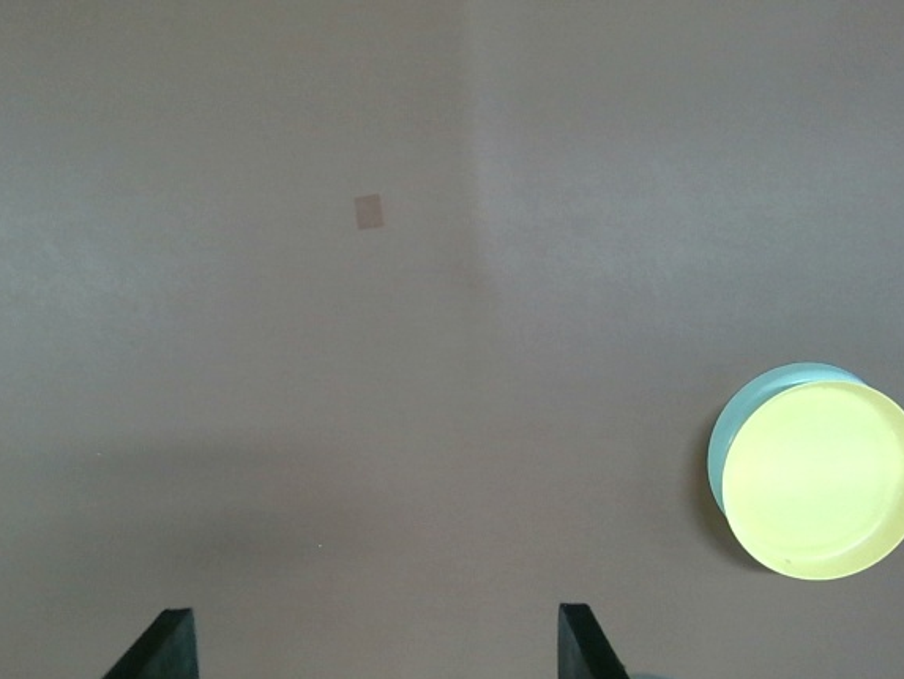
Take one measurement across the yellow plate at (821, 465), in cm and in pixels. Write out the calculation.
True size: about 18.1 cm
Opposite edges: (820, 382), (820, 578)
Apparent size = 578 - 382 = 196 px
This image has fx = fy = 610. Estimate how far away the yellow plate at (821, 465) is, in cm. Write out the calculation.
Depth = focal length * true size / apparent size = 610 * 18.1 / 196 = 56.3 cm
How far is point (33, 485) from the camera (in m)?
0.58
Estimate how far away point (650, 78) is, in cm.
54.7
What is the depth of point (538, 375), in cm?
57.3
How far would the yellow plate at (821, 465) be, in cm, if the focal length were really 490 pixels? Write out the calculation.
Depth = focal length * true size / apparent size = 490 * 18.1 / 196 = 45.2 cm
